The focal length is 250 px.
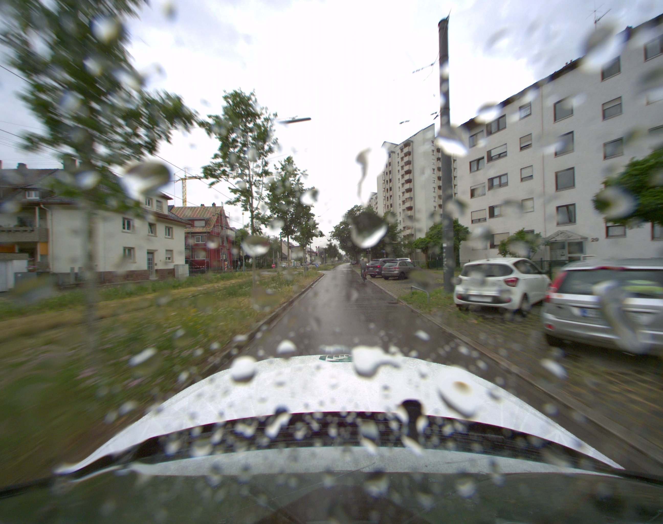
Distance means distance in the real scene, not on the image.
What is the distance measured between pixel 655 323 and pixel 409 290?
9.25 meters

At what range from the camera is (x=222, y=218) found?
44.4m

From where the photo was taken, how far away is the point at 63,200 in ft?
67.5

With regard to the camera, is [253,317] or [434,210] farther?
[434,210]

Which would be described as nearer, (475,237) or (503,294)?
(503,294)

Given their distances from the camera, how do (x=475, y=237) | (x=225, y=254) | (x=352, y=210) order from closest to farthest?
(x=475, y=237) → (x=225, y=254) → (x=352, y=210)

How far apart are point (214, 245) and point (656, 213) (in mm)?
47591

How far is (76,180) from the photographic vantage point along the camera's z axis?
2.97m

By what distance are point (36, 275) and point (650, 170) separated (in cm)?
3172

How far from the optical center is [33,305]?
9.00 meters

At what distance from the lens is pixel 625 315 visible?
3.25 m

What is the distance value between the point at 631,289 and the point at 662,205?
6869 mm

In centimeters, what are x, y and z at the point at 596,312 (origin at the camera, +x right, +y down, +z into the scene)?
(359, 70, 342)

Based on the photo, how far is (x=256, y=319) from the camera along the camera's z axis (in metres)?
5.85

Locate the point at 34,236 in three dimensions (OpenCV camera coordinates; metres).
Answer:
(-24.34, -1.89, 20.01)

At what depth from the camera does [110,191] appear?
3.12 metres

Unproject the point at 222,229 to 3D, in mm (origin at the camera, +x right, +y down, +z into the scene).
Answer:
(-21079, -5685, 45857)

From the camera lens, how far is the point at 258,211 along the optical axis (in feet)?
28.1

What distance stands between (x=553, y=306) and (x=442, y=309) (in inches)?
142

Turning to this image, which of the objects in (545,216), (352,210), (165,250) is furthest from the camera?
(352,210)

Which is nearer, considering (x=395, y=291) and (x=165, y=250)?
(x=395, y=291)

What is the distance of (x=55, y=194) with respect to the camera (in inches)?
904

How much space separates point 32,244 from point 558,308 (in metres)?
35.2
